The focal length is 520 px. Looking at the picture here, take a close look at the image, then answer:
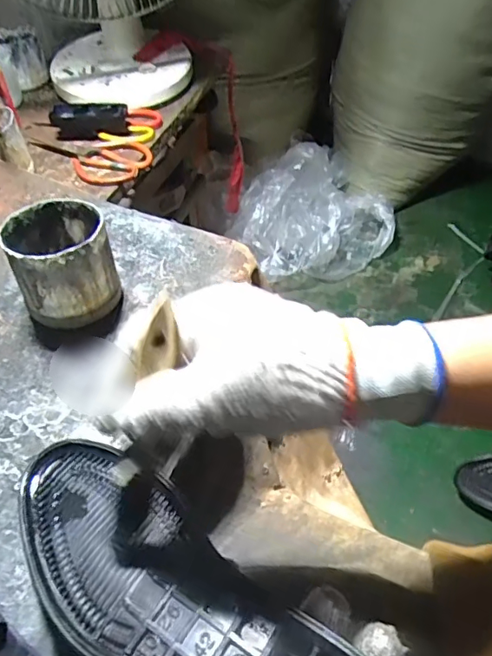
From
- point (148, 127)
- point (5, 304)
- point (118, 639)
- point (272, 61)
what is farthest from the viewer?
point (272, 61)

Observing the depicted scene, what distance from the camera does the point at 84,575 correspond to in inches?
12.53

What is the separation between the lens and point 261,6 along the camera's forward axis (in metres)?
1.308

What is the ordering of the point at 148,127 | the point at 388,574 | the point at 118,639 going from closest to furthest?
the point at 118,639 < the point at 388,574 < the point at 148,127

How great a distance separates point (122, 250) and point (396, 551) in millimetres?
396

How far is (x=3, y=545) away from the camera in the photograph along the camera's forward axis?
35.6 centimetres

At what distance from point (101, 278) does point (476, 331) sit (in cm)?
31.7

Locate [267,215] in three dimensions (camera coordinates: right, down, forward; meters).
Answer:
(0.053, -0.273, 1.260)

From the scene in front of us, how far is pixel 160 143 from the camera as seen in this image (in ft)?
2.726

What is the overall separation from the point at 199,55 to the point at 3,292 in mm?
800

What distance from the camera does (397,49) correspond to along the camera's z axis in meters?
1.347

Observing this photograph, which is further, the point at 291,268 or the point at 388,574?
the point at 291,268

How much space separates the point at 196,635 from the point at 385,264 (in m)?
1.210

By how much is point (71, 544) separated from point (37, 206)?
30.5cm

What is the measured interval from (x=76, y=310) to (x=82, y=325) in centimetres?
2.0

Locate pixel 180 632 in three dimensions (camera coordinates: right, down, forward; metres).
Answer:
(-0.035, 0.164, 0.281)

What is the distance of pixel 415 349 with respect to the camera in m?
0.267

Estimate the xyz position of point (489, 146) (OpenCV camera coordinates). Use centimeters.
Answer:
(71.7, -53.5, 151.7)

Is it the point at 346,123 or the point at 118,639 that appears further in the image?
the point at 346,123

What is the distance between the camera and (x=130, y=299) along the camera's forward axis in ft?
1.685

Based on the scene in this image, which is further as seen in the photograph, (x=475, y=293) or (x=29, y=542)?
(x=475, y=293)

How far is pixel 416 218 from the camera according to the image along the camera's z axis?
151.1 centimetres

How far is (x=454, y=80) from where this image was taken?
3.961 ft
